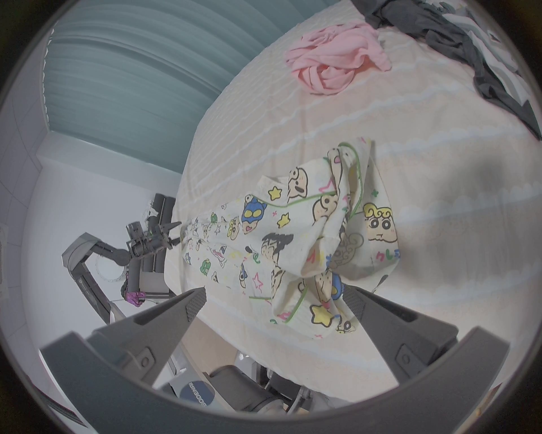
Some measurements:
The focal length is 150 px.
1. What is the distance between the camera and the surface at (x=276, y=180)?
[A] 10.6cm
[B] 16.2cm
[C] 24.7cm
C
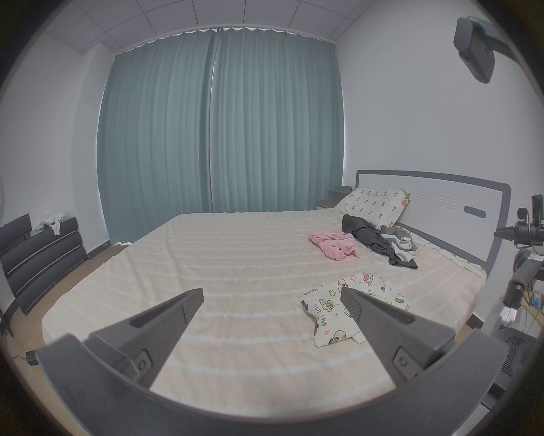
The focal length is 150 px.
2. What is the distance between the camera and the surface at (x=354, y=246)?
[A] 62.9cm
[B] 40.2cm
A
